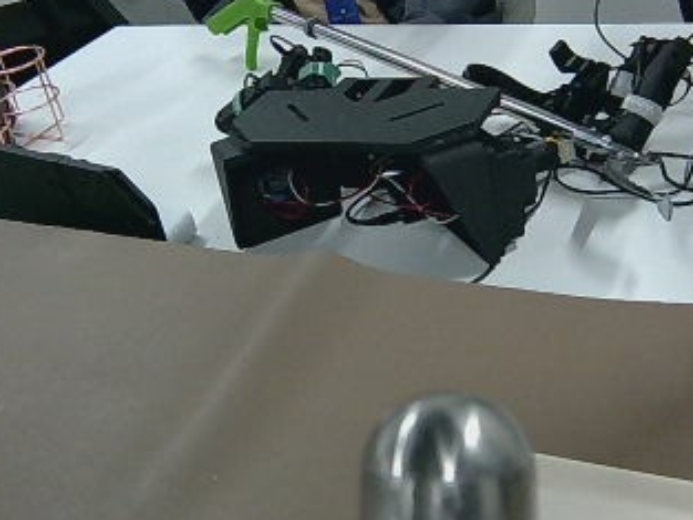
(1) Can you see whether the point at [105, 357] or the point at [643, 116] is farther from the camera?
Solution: The point at [643, 116] is further.
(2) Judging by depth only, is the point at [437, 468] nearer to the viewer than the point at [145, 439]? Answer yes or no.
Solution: yes
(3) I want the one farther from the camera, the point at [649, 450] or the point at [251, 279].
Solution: The point at [251, 279], I'd say.
